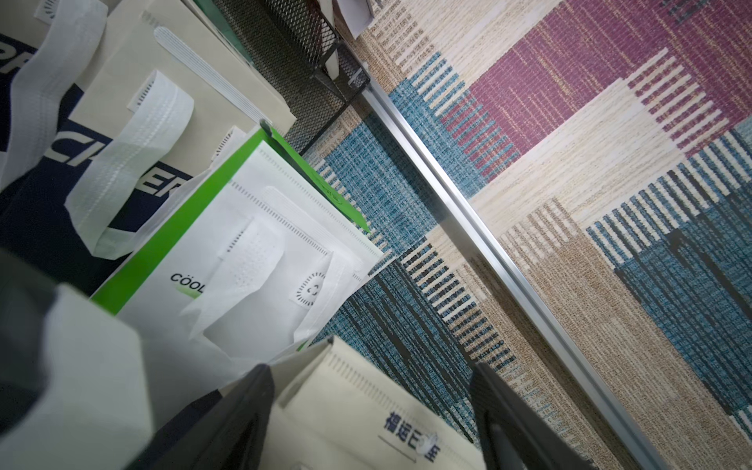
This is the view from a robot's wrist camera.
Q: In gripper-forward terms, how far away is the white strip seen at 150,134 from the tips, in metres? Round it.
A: About 0.11 m.
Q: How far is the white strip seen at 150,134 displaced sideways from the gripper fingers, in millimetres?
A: It comes to 138 mm to the left.
